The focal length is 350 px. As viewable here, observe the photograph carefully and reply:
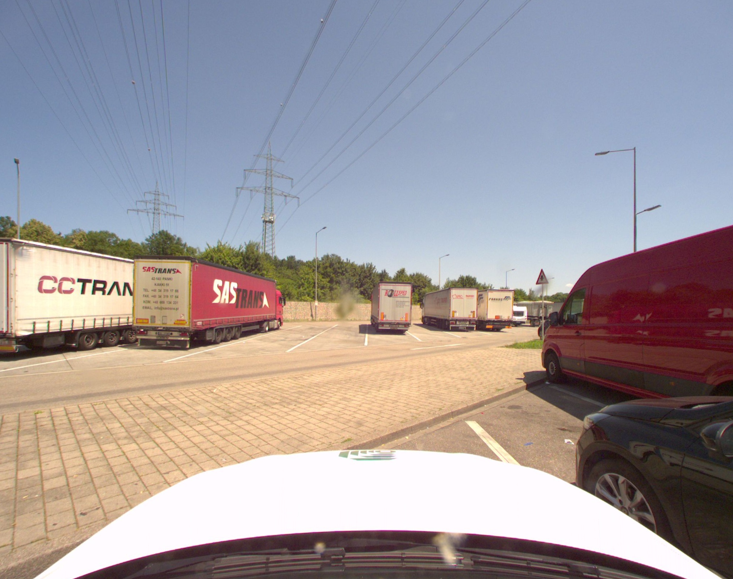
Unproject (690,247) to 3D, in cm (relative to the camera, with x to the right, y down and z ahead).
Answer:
(410, -51, 456)

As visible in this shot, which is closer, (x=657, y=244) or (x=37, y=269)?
(x=657, y=244)

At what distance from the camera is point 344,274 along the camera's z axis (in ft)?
191

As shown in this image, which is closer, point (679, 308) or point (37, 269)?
point (679, 308)

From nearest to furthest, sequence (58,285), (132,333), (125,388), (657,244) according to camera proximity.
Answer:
(657,244), (125,388), (58,285), (132,333)

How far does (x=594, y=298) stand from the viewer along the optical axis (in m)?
6.54

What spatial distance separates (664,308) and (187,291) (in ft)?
49.8

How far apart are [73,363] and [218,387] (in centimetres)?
835

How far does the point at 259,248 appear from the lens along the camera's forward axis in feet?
158

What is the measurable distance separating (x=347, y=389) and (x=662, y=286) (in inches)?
204

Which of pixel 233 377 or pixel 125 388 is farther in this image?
pixel 233 377

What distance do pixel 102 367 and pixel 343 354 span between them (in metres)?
8.13

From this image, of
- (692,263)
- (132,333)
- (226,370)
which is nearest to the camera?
(692,263)

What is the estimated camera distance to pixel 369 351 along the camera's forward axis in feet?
49.5

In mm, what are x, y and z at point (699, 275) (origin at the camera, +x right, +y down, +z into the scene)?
(4038, -160, 4348)

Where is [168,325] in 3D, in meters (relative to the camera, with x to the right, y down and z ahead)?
(-8.58, 1.56, 15.00)

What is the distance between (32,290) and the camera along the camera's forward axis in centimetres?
1203

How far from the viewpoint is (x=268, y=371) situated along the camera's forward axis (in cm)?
931

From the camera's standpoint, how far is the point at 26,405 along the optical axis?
5.82 m

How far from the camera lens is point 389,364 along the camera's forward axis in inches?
391

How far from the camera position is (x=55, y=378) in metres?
8.79

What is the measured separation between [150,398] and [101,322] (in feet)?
39.7

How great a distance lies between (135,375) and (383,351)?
9028 millimetres
